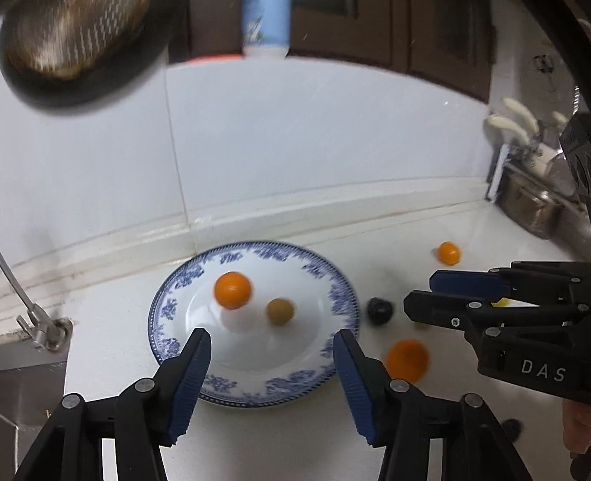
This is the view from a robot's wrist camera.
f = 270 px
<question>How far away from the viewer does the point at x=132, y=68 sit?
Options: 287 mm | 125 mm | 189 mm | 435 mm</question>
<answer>189 mm</answer>
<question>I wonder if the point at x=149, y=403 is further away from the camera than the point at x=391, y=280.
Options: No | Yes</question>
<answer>No</answer>
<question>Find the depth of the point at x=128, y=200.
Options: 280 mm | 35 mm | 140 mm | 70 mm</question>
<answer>280 mm</answer>
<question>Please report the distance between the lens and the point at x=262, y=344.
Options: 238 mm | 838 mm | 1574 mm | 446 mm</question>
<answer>238 mm</answer>
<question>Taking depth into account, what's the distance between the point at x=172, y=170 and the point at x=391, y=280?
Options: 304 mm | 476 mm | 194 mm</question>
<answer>304 mm</answer>
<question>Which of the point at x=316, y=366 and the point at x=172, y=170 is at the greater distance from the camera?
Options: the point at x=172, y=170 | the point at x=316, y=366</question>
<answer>the point at x=172, y=170</answer>
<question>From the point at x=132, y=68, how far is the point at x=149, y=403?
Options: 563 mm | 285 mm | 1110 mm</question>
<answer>285 mm</answer>
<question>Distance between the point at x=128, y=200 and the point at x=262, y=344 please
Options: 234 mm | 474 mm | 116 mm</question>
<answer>234 mm</answer>
